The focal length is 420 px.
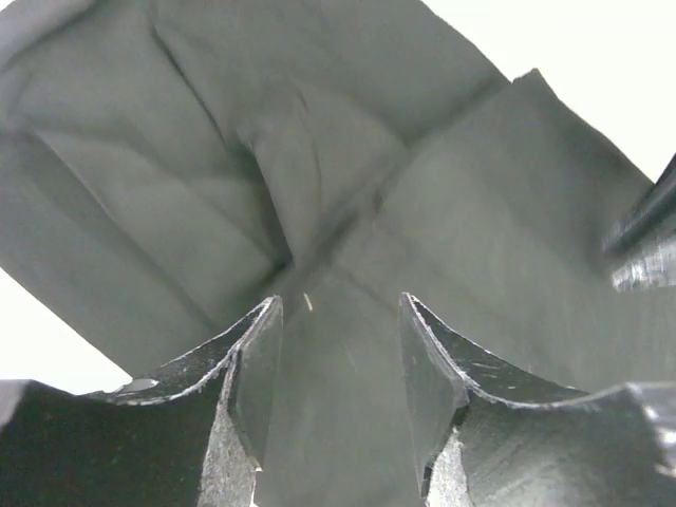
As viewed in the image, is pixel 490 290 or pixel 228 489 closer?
pixel 228 489

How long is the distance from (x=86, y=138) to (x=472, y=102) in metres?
0.22

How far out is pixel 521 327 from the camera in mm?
226

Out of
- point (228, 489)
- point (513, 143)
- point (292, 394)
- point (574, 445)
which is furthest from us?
point (513, 143)

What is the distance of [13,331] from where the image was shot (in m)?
0.21

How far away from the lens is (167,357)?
21.8 centimetres

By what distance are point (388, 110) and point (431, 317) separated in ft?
0.52

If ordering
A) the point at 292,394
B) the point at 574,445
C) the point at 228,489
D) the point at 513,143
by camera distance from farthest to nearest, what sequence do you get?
the point at 513,143 → the point at 292,394 → the point at 228,489 → the point at 574,445

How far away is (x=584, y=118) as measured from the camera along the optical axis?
25.2cm

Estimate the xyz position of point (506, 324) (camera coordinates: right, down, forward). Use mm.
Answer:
(89, 38, 225)

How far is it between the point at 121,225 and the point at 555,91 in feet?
0.87

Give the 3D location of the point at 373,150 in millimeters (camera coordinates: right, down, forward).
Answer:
(17, -60, 236)

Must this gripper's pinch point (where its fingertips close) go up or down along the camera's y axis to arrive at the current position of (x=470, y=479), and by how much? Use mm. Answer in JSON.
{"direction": "down", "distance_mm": 19}

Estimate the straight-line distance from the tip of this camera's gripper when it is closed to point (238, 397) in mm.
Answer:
65

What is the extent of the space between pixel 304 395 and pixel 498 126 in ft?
0.61

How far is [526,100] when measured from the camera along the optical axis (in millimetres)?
250

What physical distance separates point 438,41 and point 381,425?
22.5 cm

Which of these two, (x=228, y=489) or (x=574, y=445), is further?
(x=228, y=489)

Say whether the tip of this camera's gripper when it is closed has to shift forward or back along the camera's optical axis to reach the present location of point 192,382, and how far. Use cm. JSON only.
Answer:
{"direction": "back", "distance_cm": 7.4}

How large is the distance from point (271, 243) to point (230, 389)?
147mm

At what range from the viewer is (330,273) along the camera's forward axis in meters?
0.21

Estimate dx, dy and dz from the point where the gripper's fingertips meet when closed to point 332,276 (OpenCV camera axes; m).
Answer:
(-0.004, -0.008, 0.063)

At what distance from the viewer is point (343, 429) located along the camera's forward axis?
0.708ft

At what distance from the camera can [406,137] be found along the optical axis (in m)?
0.24

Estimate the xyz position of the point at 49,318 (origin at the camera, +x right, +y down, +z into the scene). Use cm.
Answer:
(-15.4, 3.3, 21.4)

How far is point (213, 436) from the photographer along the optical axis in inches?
2.88

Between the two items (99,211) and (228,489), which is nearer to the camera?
(228,489)
